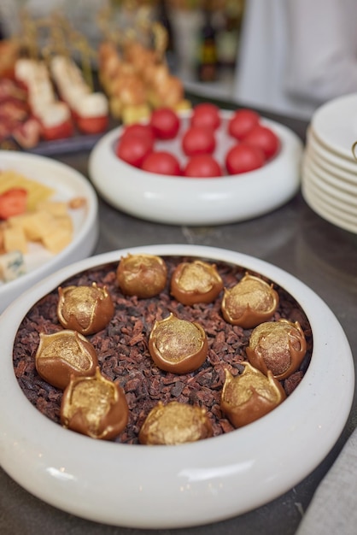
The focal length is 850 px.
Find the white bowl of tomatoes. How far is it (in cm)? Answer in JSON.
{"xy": [198, 166], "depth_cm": 75.1}
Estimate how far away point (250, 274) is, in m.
0.617
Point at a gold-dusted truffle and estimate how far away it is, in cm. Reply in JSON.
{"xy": [175, 425], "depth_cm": 51.0}
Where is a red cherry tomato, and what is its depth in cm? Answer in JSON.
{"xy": [161, 163], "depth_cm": 75.6}
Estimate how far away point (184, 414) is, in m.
0.516
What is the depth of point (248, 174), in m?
0.746
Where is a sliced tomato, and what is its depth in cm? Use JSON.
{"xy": [92, 124], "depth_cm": 93.2}
